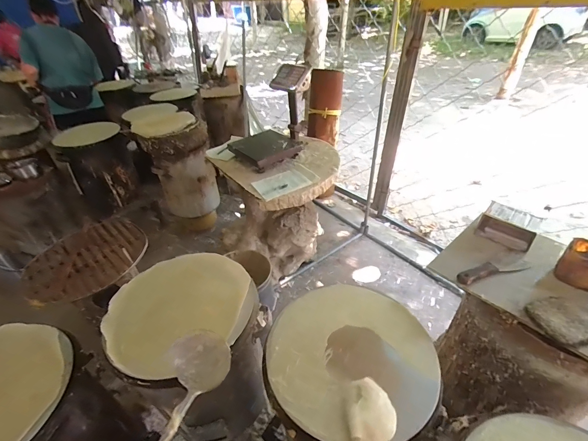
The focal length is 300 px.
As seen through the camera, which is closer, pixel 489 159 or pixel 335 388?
pixel 335 388

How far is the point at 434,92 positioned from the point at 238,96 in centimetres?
153.9

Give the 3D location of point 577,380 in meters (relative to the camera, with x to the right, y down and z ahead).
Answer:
(0.604, 0.342, 0.637)

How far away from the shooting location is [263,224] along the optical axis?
1.802 m

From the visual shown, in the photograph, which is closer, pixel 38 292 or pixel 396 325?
pixel 396 325

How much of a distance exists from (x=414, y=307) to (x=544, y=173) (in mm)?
1368

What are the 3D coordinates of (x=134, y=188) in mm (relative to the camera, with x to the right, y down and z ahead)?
(-1290, -261, 2424)

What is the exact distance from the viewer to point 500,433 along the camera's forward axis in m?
0.567

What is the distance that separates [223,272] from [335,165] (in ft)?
3.348

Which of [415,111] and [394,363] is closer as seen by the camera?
[394,363]

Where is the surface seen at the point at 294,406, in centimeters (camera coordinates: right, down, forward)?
(0.2, 38.7, 62.2)

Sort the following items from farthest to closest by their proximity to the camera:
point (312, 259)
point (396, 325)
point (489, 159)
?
point (489, 159) > point (312, 259) > point (396, 325)

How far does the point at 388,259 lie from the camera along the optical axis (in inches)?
80.64

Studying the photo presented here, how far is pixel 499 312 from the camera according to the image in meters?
0.695

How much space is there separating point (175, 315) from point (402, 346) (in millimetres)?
609

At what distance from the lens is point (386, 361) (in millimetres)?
686

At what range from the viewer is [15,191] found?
197.0 cm

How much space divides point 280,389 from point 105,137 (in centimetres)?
232.2

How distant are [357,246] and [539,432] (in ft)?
5.548

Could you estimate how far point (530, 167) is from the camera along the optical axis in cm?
211.4

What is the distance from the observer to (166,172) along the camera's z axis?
75.42 inches

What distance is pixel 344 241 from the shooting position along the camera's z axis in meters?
2.273

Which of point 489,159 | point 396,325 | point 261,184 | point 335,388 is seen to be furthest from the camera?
point 489,159
